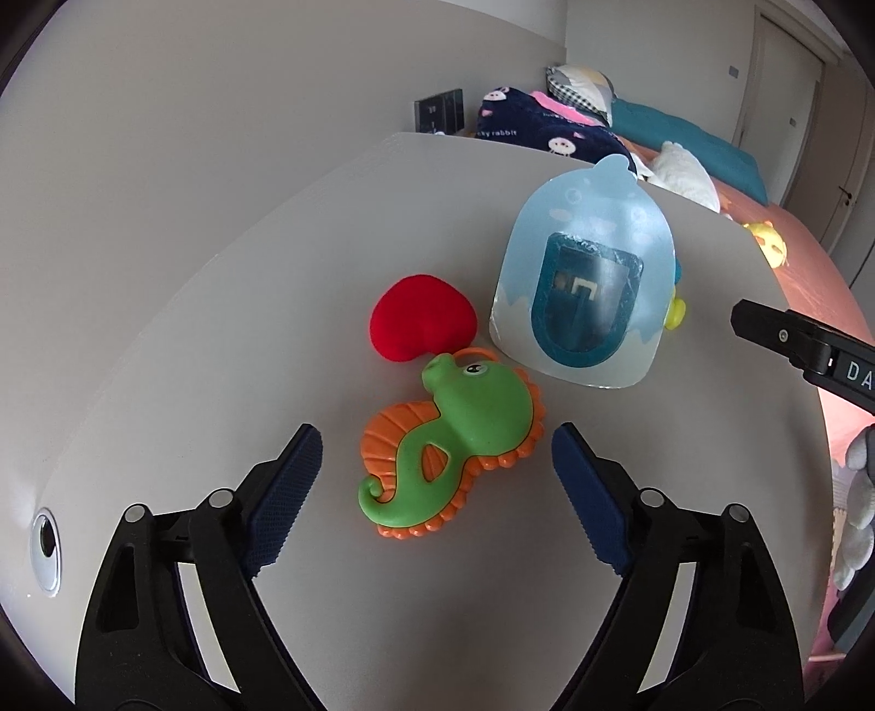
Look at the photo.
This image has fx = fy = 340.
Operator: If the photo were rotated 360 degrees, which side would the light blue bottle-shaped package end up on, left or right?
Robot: Right.
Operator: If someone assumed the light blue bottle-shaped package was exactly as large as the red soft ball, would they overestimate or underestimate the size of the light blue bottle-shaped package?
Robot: Underestimate.
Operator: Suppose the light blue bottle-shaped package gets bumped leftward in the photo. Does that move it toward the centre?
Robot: Yes.
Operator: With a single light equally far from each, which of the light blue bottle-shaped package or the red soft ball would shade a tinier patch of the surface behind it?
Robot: The red soft ball.
